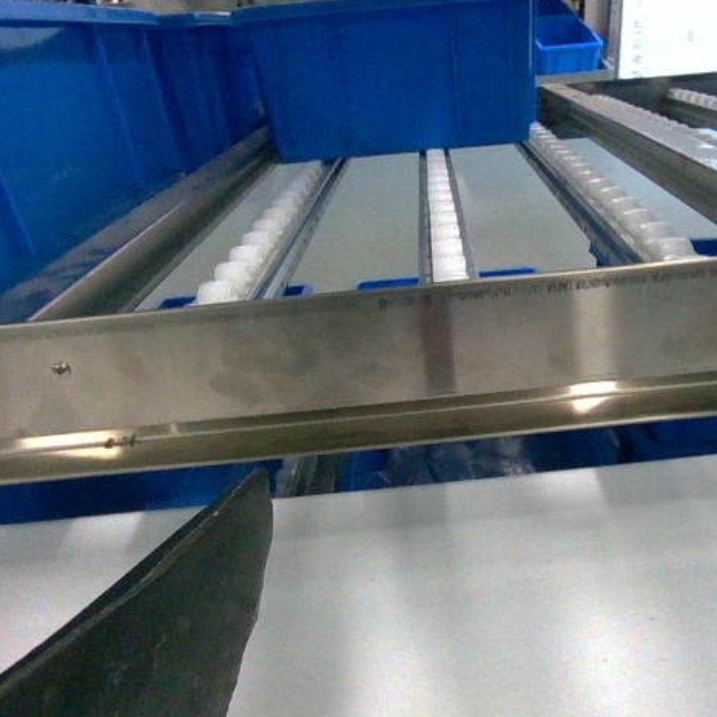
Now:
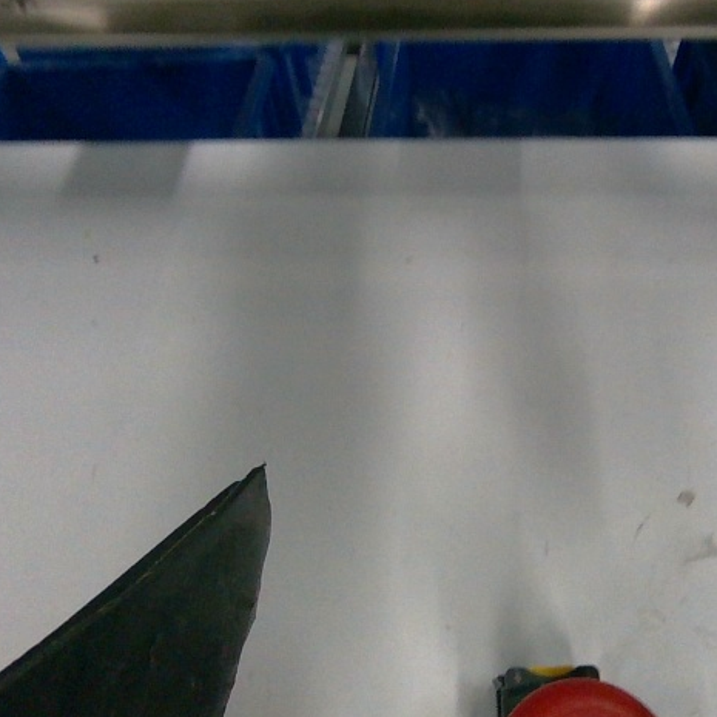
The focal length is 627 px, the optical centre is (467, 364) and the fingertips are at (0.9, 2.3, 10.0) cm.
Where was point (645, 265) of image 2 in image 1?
[532, 566]
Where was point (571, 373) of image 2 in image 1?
[483, 653]
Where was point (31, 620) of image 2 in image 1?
out of view
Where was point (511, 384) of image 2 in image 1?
[440, 666]
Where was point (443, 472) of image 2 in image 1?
out of view
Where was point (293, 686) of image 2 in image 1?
out of view
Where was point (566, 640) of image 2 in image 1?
out of view
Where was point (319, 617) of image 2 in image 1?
out of view
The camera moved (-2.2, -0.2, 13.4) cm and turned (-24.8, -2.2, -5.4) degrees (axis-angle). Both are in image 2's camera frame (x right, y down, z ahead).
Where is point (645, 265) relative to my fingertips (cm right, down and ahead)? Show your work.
Match in image 1: (532, 566)
Lens distortion: small
Corrected for the turn = (532, 566) rotated by (24.8, 2.2, 5.4) degrees = (547, 294)
Shift in x = 547 - 645 = -98 px
Pixels from centre = 547 - 467 = 80 px
Depth = (focal length × move right - pixels from centre × move ahead) / shift = (627 × (-2.2) - 80 × 13.4) / (-98) = (-1379.4 - 1072) / (-98) = -2451.4 / (-98) = 25.0 cm
Right of the camera = (x - centre x) × depth / focal length = (645 - 467) × 25.0 / 627 = 7.1 cm
Down from the camera = (y - centre y) × depth / focal length = (265 - 364) × 25.0 / 627 = -3.9 cm
From the fingertips = (right, down, depth) - fingertips = (7.1, -3.9, 25.0) - (0.9, 2.3, 10.0) = (6.2, -6.2, 15.0) cm
Between the fingers? no
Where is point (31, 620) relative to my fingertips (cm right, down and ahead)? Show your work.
Match in image 1: out of view, so can't triangulate
Depth ≈ 20.0 cm
Right of the camera ≈ -14.0 cm
Down from the camera ≈ 8.3 cm
From the fingertips = (right, down, depth) - fingertips = (-14.0, 8.3, 20.0) - (0.9, 2.3, 10.0) = (-14.9, 6.0, 10.0) cm
Between the fingers? no
